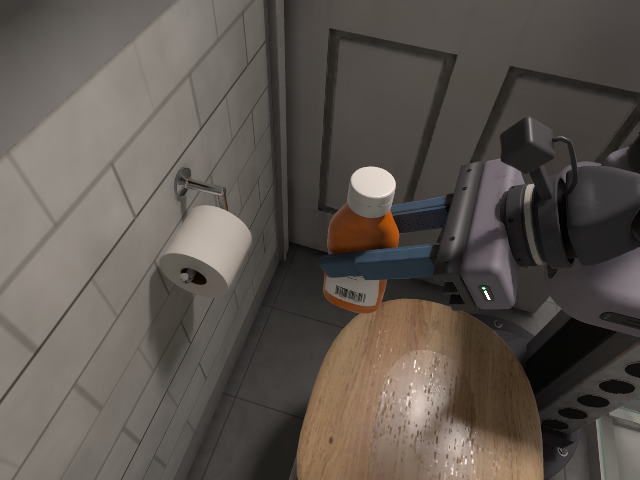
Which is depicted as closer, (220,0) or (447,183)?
(220,0)

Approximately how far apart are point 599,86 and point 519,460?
2.346 ft

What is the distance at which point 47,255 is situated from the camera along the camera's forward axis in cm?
45.5

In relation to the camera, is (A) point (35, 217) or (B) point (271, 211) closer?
(A) point (35, 217)

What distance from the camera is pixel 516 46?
84.5 cm

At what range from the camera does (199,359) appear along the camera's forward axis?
0.988 metres

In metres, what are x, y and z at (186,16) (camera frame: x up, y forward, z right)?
(0.300, 0.593, -0.179)

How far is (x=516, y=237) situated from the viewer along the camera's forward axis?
1.047ft

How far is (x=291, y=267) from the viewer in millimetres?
1521

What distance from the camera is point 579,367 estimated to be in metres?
0.900

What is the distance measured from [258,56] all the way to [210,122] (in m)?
0.222

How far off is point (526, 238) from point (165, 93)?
0.488 metres

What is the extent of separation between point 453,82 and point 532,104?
6.65 inches

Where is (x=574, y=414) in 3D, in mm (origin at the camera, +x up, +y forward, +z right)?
(-390, 986, 569)

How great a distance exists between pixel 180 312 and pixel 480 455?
0.585m

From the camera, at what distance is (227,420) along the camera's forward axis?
3.952 ft

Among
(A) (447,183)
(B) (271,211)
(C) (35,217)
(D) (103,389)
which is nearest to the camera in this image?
(C) (35,217)

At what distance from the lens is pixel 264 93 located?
96.3cm

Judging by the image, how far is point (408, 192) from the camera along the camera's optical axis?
4.042 ft

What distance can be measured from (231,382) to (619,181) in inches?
46.01

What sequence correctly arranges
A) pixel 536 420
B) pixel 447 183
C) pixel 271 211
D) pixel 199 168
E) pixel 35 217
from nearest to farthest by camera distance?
1. pixel 35 217
2. pixel 199 168
3. pixel 536 420
4. pixel 447 183
5. pixel 271 211

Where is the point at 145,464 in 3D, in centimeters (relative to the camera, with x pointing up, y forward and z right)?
(-42.8, 84.1, -33.3)

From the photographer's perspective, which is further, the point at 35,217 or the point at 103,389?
the point at 103,389
